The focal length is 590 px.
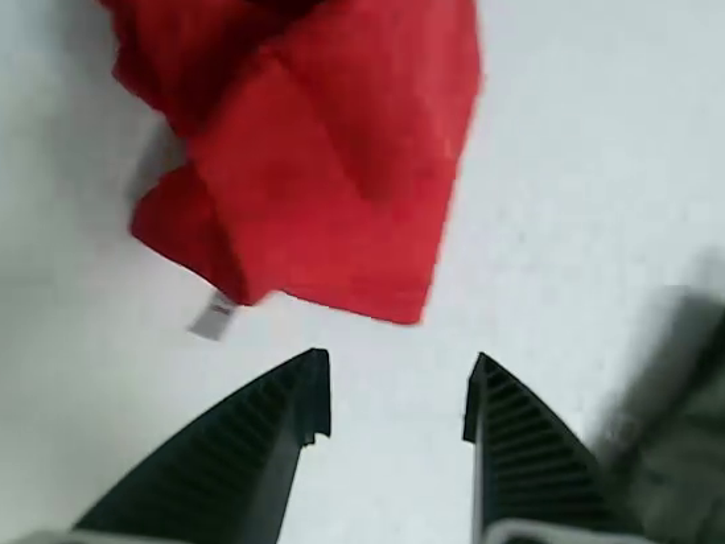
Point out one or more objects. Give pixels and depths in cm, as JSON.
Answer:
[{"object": "white tag", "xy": [214, 317], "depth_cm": 24.0}]

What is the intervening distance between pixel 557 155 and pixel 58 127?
0.20 metres

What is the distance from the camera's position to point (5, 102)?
0.22m

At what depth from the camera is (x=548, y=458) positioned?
9.7cm

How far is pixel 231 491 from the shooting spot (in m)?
0.09

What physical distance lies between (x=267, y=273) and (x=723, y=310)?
0.683 feet

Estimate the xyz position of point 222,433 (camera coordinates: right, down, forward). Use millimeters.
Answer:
(-24, 28, 103)

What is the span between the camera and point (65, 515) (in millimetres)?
238

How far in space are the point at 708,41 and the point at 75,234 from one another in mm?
271

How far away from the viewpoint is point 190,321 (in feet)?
0.78

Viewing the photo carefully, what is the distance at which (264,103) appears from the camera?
17.2 cm

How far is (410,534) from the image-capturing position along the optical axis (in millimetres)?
258

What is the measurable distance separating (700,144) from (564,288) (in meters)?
0.09

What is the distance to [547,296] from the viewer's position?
25.7 centimetres

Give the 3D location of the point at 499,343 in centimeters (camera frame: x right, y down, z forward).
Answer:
(5.9, 3.1, 25.6)
